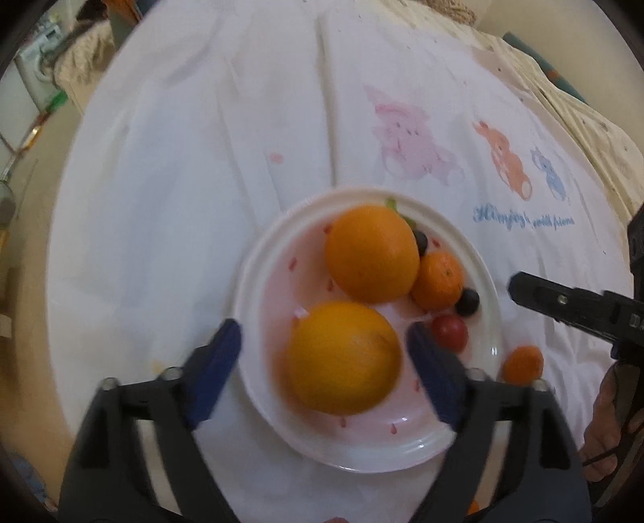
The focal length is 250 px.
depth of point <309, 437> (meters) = 0.110
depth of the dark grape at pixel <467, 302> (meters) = 0.167
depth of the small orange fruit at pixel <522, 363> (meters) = 0.153
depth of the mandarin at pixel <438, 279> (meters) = 0.157
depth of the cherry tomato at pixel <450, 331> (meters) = 0.152
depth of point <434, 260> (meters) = 0.163
